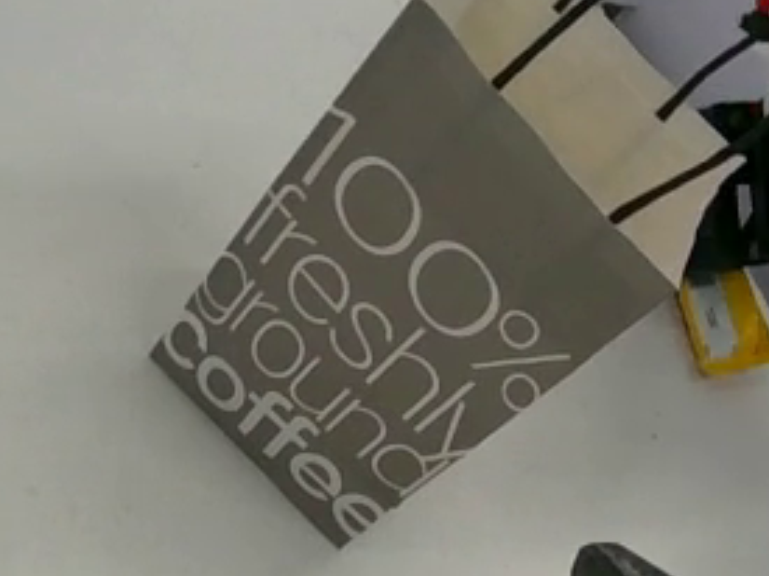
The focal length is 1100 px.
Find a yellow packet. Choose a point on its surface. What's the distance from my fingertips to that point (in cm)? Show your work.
Where the fingertips would meet: at (263, 565), depth ≈ 14.9 cm
Yellow packet: at (731, 331), depth ≈ 71.5 cm
Ahead = object depth - fingertip depth = 71.5 - 14.9 = 56.6 cm
Right of the fingertips ≈ 28.5 cm
Down from the fingertips ≈ -8.9 cm
Total distance = √(ahead² + right² + down²) = √(56.6² + 28.5² + (-8.9)²) = 64.0 cm
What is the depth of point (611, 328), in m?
0.365
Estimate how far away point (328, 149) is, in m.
0.399
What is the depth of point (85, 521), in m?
0.459
